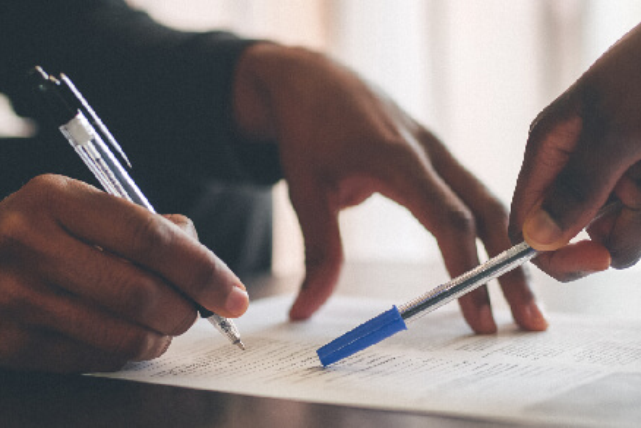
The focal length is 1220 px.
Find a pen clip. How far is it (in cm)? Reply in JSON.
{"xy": [94, 117], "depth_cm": 46.9}
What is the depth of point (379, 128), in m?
0.590
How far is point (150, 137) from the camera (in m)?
0.682
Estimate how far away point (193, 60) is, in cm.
66.1
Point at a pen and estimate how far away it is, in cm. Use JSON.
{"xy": [430, 301], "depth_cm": 46.6}
